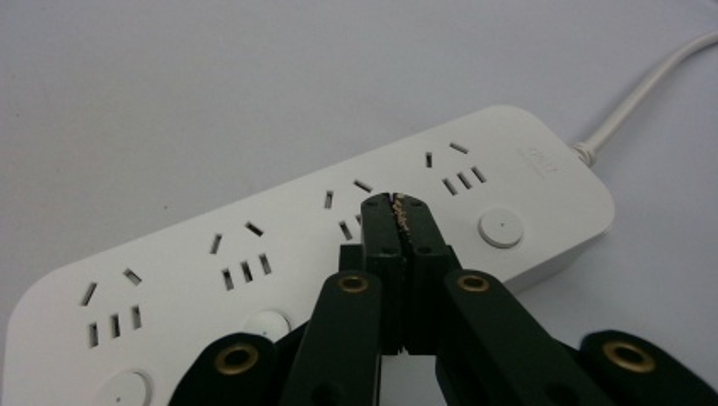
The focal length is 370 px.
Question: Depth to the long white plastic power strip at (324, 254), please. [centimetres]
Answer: 12 cm.

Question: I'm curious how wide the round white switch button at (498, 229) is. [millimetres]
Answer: My estimate is 14 mm.

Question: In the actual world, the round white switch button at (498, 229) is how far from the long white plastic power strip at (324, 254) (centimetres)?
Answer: That's roughly 6 cm.

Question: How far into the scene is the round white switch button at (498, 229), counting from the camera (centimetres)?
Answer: I'd say 12 cm.

